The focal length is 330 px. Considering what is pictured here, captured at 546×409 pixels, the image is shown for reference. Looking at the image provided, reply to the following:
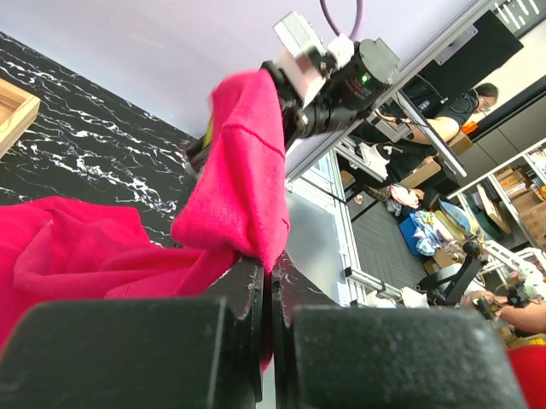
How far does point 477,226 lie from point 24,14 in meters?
3.812

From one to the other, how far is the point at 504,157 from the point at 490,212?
3.494 feet

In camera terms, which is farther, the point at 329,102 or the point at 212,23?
the point at 212,23

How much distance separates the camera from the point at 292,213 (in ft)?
3.343

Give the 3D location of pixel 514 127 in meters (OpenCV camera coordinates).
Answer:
(2.955, -0.991, 4.052)

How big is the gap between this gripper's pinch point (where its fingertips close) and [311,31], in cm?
23.3

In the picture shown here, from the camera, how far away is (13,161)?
1.879 ft

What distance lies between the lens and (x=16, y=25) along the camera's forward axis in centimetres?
73.2

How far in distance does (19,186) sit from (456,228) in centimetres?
359.2

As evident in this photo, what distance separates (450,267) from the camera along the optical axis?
288.9 cm

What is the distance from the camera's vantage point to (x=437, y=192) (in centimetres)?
392.1

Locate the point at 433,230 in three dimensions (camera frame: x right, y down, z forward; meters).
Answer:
(1.585, 0.227, 3.287)

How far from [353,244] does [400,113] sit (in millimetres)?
455

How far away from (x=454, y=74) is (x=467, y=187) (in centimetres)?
353.2

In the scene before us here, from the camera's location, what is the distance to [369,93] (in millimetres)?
364

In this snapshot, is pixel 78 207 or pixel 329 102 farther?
pixel 78 207

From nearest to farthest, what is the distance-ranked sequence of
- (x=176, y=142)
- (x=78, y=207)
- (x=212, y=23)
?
(x=78, y=207) → (x=212, y=23) → (x=176, y=142)

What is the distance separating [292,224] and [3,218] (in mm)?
689

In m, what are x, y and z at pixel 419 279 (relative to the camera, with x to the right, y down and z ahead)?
(1.362, 0.679, 3.107)

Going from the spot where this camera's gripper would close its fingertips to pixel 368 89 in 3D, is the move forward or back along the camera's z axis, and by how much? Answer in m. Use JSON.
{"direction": "forward", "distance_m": 0.210}

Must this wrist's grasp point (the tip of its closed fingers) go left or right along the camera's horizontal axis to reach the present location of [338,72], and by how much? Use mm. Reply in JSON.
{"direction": "right", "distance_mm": 73}

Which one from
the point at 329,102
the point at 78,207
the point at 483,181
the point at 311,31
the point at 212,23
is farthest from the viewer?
the point at 483,181

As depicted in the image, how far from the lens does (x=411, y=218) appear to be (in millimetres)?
3438

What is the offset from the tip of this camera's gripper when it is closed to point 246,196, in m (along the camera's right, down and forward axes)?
(-0.008, -0.023, -0.028)

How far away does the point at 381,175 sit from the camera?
5.303 ft

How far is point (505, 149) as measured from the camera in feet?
13.336

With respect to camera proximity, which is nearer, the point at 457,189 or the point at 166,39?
the point at 166,39
